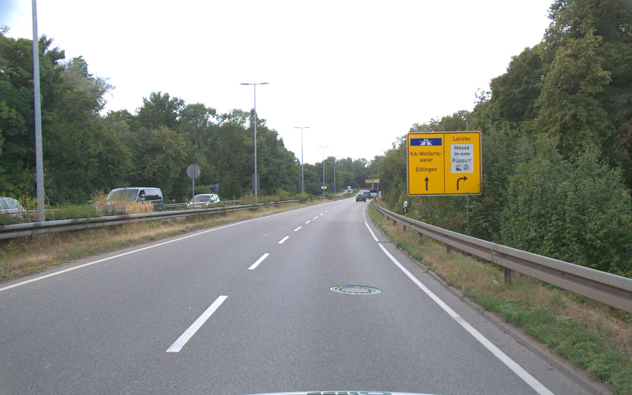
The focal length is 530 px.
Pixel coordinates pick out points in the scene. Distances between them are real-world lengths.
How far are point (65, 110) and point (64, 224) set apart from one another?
4079cm

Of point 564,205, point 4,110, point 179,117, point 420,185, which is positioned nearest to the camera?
point 564,205

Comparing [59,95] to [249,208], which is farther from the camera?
[59,95]

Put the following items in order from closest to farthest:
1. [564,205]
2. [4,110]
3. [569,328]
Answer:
[569,328] < [564,205] < [4,110]

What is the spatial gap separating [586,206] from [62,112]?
1944 inches

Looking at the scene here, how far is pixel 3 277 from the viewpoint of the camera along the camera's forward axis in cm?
892

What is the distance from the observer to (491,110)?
2862 inches

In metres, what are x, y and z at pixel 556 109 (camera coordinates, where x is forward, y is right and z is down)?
(22.55, 9.98, -3.43)

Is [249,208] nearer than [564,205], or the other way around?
[564,205]

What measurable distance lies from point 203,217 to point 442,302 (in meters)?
22.7

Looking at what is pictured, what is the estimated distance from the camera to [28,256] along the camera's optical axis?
12.0 meters

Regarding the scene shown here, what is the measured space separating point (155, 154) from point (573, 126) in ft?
166

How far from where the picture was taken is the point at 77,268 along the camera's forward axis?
10.8 m

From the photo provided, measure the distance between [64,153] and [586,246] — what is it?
43081 mm

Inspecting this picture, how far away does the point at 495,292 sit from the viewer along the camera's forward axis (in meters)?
7.85

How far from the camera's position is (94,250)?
12950 millimetres

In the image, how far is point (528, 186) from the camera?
50.1 ft

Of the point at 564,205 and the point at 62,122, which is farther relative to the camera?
the point at 62,122

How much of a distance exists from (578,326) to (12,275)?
884cm

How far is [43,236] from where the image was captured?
13546 millimetres

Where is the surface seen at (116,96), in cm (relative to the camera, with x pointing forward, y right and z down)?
(5988, -2310, -1052)

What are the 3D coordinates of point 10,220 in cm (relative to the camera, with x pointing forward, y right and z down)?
(1219, -713, 58)

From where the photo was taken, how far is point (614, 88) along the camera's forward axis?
75.9 ft
